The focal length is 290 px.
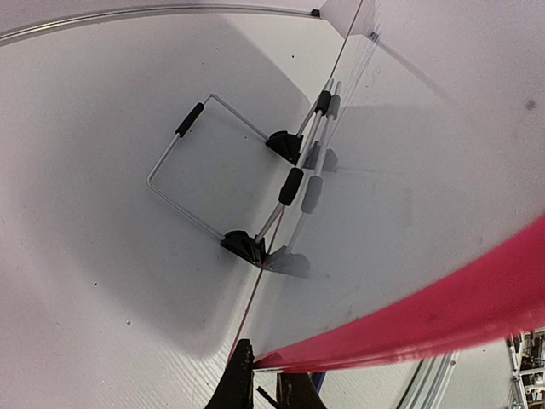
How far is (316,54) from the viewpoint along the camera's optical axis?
57.4 cm

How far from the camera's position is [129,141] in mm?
283

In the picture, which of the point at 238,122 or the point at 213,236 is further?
the point at 238,122

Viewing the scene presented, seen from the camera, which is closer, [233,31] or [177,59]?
[177,59]

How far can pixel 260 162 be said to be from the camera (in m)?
0.364

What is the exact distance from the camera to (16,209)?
19.7 centimetres

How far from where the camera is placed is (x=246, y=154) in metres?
0.357

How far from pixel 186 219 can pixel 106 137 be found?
0.124m

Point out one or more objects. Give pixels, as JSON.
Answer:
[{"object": "wire stand", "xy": [213, 167]}]

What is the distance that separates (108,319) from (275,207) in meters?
0.220

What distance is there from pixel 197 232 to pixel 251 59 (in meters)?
0.317

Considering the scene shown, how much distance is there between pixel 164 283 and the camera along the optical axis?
0.814 feet

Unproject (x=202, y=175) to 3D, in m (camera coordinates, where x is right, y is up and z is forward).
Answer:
(-0.069, 0.027, 0.314)

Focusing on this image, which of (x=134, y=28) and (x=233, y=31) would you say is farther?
(x=233, y=31)

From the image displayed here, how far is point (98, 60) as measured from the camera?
11.81 inches

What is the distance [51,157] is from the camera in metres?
0.232

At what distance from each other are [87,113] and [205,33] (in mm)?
257

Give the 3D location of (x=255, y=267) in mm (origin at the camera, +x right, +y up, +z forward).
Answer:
(-10, -72, 300)
